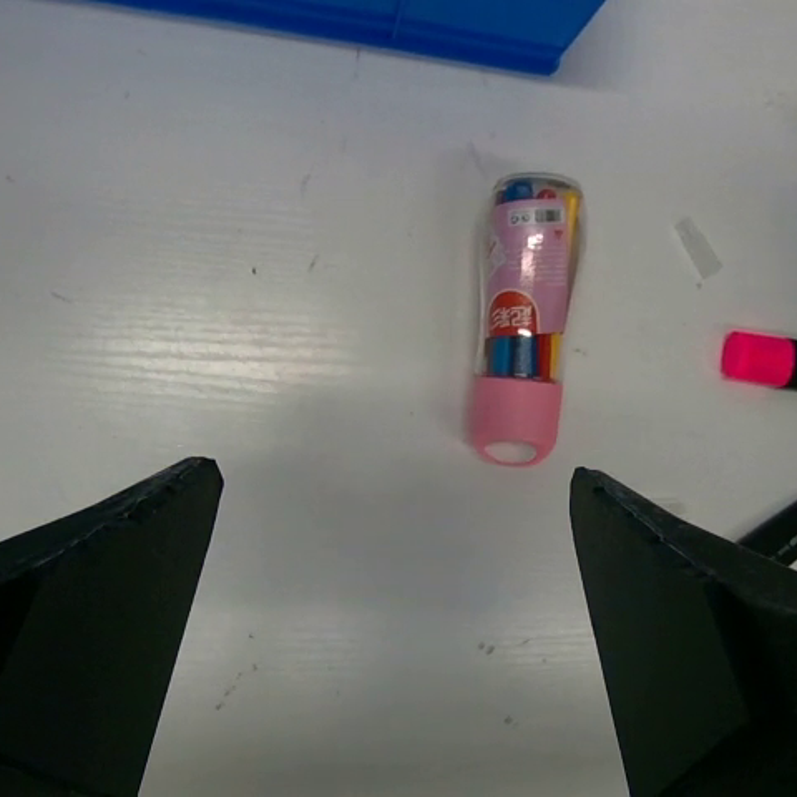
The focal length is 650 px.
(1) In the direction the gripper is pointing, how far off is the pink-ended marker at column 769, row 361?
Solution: 15.4 centimeters
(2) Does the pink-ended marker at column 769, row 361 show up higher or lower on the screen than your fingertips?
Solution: higher
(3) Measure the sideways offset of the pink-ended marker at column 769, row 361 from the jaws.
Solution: right: 19.1 centimeters
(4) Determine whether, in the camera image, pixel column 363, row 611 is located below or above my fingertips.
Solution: below
